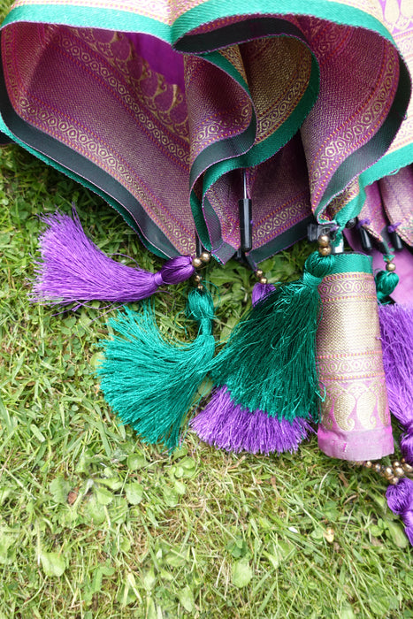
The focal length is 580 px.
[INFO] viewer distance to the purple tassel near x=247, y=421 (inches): 14.1
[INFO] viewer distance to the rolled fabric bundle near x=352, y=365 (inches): 13.4
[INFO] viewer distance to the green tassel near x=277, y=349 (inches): 13.6
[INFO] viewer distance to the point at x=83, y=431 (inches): 14.1
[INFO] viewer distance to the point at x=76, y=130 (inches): 13.4
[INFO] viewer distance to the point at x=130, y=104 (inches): 14.2
